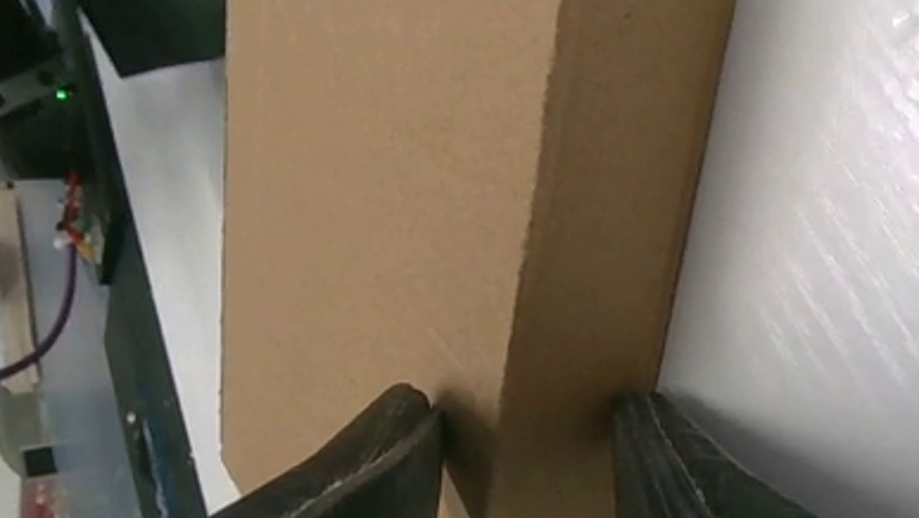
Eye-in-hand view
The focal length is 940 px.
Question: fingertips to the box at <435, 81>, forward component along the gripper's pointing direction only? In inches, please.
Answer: 1.3

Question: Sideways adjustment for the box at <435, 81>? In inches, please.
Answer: 0.6 left

